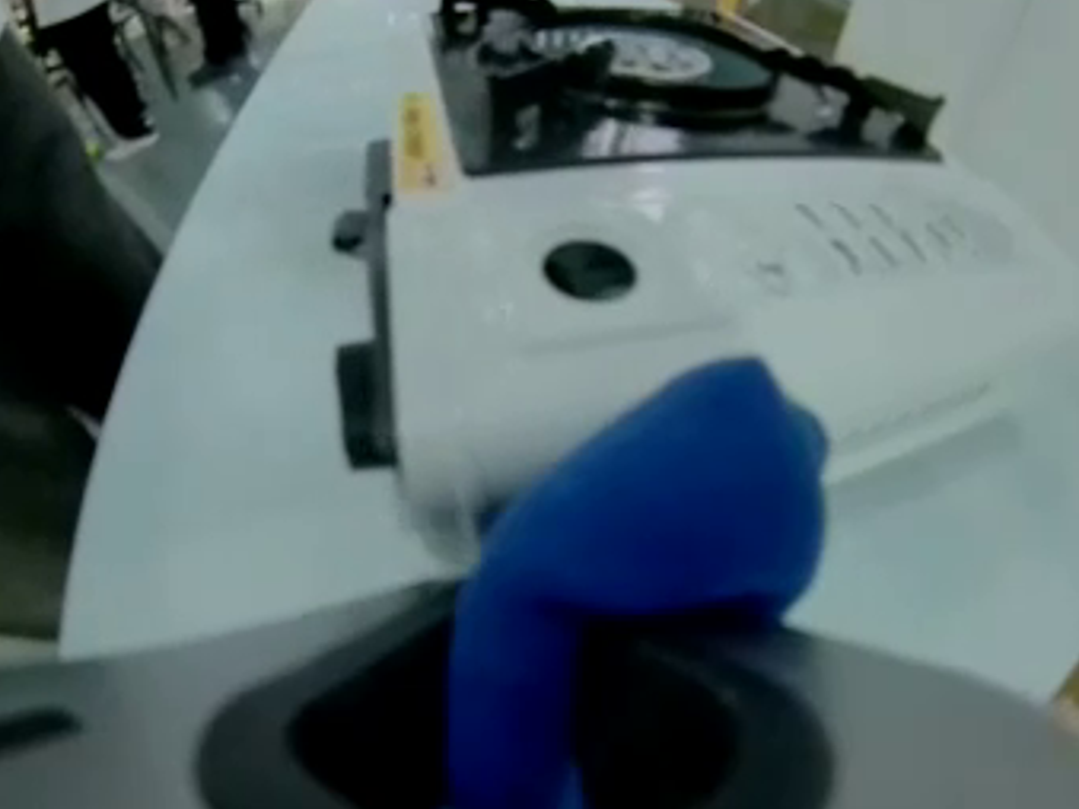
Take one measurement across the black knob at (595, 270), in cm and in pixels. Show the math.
Real size ≈ 2.1 cm
Endpoints: (545, 270), (634, 270)
Size in pixels = 634 - 545 = 89 px
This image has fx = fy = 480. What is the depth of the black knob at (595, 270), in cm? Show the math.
Depth = focal length × real size / size in pixels = 480 × 2.1 / 89 = 11.3 cm
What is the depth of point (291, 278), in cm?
22.6
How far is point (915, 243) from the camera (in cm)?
12.0
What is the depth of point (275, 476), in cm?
16.0
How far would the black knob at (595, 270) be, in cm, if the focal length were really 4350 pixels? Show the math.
Depth = focal length × real size / size in pixels = 4350 × 2.1 / 89 = 102.6 cm
